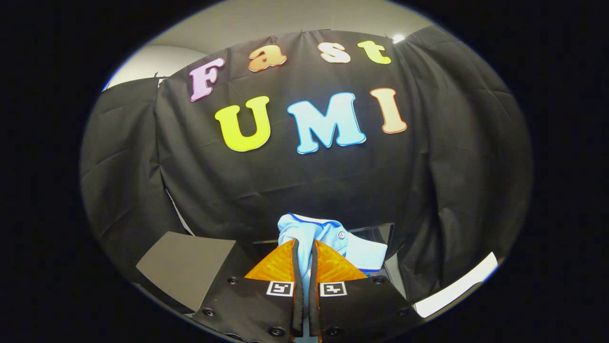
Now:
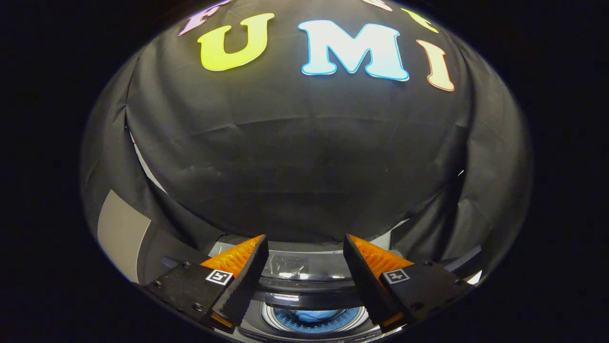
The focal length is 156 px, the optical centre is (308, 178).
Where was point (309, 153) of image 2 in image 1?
[313, 206]
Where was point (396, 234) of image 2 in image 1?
[402, 254]
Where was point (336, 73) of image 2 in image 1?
[319, 149]
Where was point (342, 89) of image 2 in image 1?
[325, 160]
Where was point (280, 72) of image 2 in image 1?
[283, 154]
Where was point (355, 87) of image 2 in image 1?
[333, 156]
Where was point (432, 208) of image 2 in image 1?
[424, 224]
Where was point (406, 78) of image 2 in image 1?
[364, 139]
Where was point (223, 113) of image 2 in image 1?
[249, 184]
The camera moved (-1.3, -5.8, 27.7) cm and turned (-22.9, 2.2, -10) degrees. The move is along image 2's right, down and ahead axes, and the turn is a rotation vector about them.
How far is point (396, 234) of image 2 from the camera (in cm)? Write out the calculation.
Match in image 1: (402, 254)
Lens distortion: too large to triangulate
Depth ≈ 94.9 cm
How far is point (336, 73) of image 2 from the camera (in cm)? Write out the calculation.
Match in image 1: (319, 149)
Lens distortion: too large to triangulate
Depth ≈ 38.6 cm
